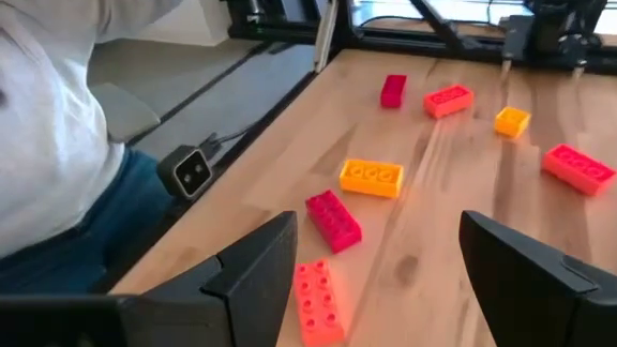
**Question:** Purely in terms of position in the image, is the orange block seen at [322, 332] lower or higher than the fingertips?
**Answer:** Lower.

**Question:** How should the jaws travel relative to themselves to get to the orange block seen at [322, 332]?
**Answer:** Left: 31 mm, down: 153 mm and forward: 104 mm.

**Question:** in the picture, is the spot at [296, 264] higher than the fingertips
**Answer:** No.

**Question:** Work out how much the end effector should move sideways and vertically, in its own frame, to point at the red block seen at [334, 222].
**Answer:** Left: 25 mm and down: 114 mm.

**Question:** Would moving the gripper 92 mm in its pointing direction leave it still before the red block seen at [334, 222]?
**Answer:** Yes.

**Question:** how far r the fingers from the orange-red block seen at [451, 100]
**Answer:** Approx. 412 mm.

